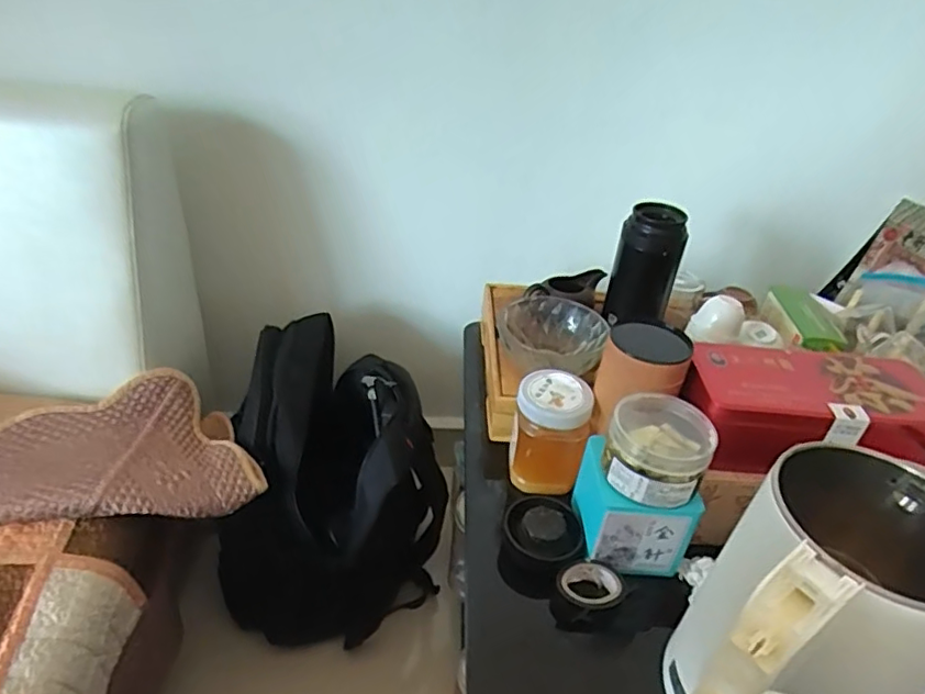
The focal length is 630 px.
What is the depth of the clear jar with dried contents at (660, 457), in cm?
52.8
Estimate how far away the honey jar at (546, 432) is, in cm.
61.7
